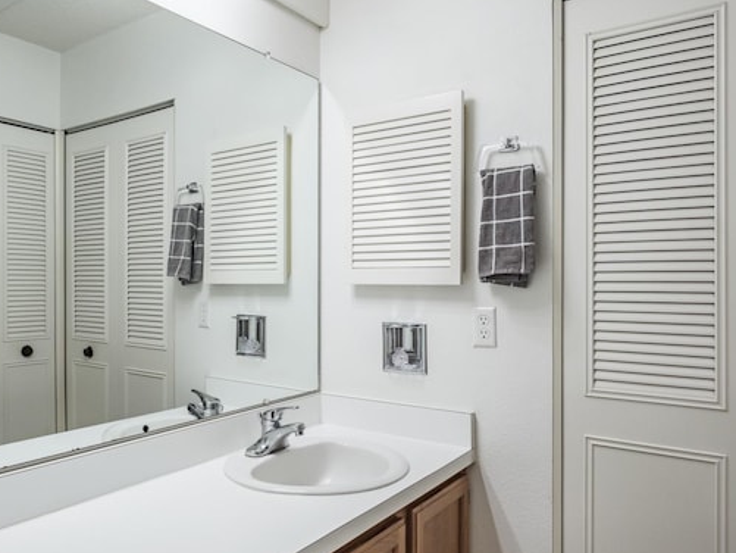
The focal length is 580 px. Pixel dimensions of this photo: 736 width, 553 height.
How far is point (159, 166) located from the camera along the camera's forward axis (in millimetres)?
1539

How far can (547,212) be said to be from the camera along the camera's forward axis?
1648 millimetres

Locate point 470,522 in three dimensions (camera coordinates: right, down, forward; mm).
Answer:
(308, 742, 1763)

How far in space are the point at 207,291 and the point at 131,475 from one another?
0.56 meters

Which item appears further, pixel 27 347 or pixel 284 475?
pixel 284 475

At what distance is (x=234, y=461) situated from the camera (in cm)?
157

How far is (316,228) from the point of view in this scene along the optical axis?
2.06m

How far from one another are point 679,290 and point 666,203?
0.22 metres

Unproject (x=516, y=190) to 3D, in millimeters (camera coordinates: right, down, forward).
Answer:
(409, -239, 1632)

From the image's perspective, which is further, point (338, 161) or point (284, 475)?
point (338, 161)

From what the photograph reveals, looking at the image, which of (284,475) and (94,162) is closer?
(94,162)

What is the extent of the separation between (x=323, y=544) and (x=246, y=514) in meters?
0.20

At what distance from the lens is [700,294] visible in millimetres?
1477

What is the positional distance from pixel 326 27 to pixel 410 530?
5.47 feet

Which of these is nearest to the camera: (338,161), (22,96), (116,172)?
(22,96)

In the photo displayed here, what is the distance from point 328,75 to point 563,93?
0.83 metres

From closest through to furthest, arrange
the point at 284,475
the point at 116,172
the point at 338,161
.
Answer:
the point at 116,172 < the point at 284,475 < the point at 338,161

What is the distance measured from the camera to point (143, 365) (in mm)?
1481

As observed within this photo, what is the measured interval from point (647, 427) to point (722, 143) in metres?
0.73

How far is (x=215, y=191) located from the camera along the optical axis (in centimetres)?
173

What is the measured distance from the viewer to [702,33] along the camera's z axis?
1472 mm

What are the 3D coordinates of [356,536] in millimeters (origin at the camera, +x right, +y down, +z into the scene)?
(-27, 563, 1252)

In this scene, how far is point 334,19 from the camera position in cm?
205
